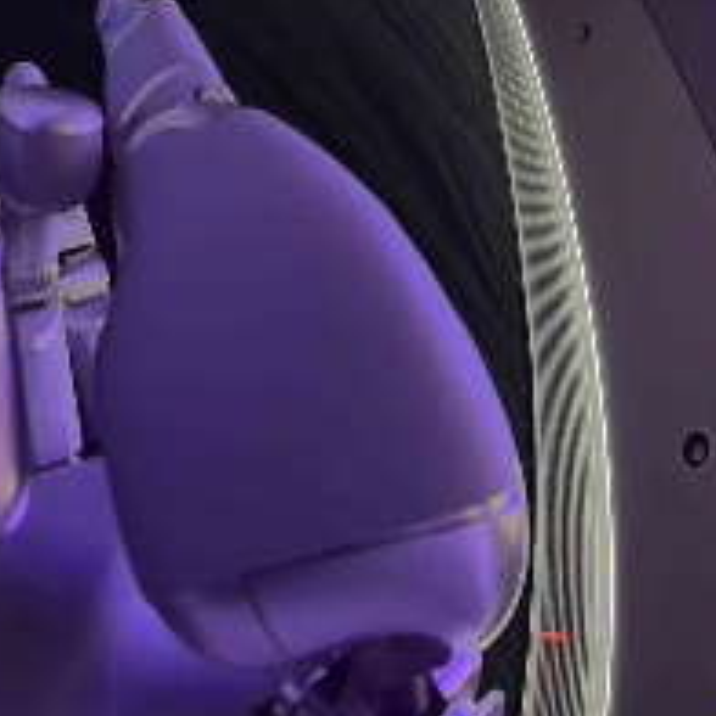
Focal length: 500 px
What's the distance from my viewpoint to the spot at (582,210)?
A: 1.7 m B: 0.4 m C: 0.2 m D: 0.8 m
A: 1.7 m
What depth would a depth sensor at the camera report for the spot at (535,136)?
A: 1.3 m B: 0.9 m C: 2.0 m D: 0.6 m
C: 2.0 m
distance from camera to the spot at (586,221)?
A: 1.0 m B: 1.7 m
B: 1.7 m
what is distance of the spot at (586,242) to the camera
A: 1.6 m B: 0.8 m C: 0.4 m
A: 1.6 m
